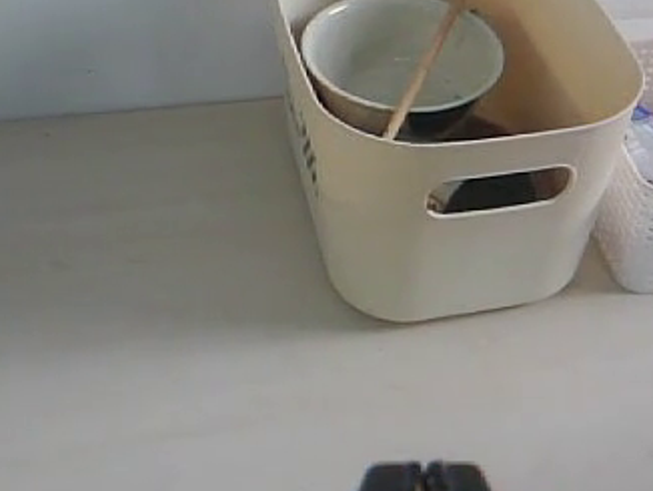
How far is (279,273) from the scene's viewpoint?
599mm

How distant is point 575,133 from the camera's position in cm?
47.1

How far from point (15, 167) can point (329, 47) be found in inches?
8.62

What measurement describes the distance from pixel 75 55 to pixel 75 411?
263 millimetres

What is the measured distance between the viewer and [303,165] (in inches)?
24.08

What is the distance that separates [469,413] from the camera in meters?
0.522

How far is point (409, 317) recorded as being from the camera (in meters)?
0.562

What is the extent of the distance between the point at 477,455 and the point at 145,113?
35.5 centimetres

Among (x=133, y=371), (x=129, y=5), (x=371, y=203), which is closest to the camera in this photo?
(x=371, y=203)

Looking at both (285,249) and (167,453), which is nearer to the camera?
(167,453)

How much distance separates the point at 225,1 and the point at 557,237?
0.284 meters

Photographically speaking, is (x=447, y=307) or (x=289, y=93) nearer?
(x=447, y=307)

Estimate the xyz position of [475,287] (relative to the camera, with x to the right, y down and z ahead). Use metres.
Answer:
(0.084, 0.024, 0.550)

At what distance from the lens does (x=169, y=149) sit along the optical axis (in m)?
0.683

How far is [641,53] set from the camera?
70.8 cm

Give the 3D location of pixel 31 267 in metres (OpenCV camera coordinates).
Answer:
(-0.173, 0.013, 0.604)

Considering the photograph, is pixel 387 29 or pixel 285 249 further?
pixel 387 29

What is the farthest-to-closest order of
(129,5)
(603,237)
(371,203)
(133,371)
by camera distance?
1. (129,5)
2. (603,237)
3. (133,371)
4. (371,203)

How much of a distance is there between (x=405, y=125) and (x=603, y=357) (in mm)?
177

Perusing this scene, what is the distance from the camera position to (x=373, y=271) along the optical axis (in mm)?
539

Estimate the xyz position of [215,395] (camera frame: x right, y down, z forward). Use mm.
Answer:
(-59, 81, 534)

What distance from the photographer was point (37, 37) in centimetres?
66.6

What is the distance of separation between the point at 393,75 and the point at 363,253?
7.19 inches
